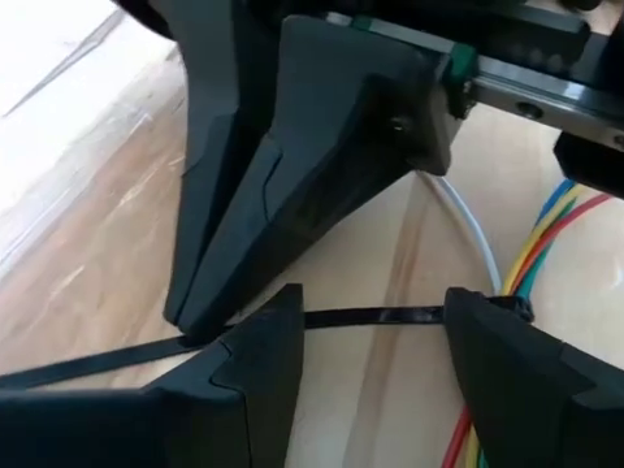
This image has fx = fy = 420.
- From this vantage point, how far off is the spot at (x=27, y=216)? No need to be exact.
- The spot at (x=27, y=216) sits about 13 cm away.
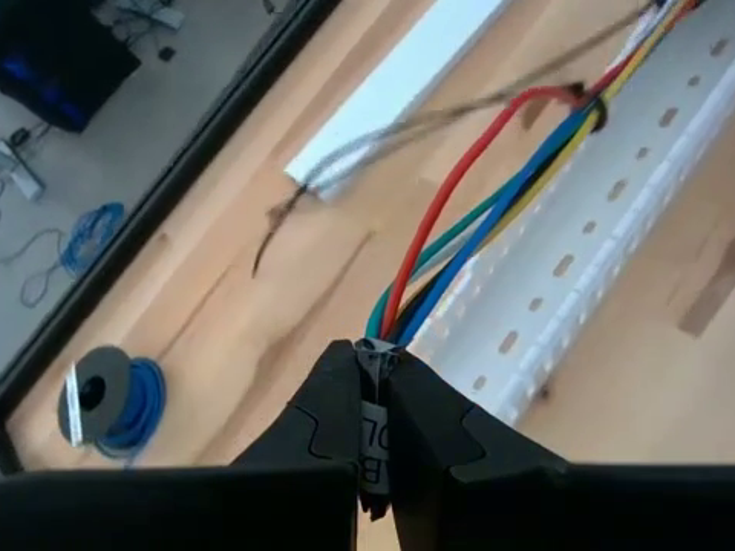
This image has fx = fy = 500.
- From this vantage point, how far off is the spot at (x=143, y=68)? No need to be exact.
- The spot at (x=143, y=68) sits about 213 cm away.
